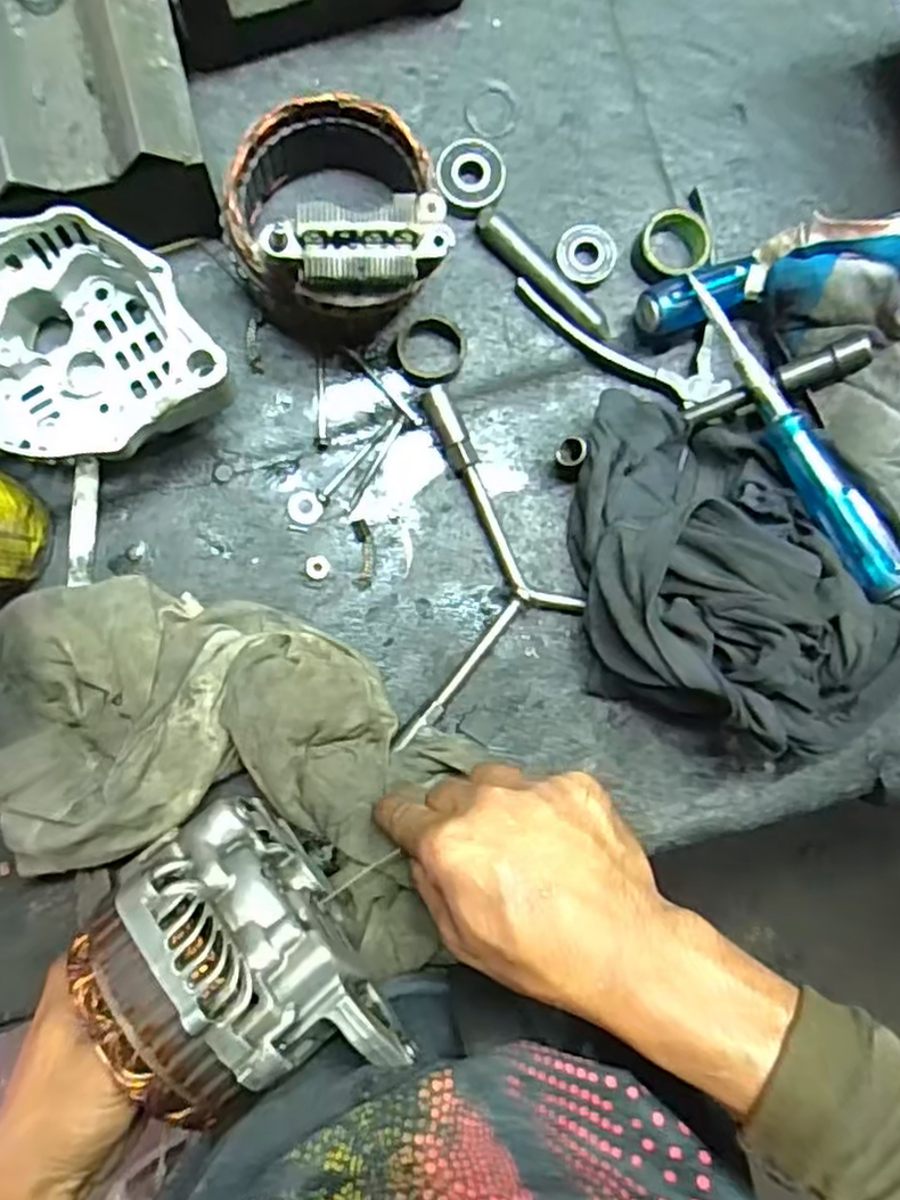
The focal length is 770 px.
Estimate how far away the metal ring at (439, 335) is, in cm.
44.6
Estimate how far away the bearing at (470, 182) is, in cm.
45.3
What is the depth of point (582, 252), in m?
0.45
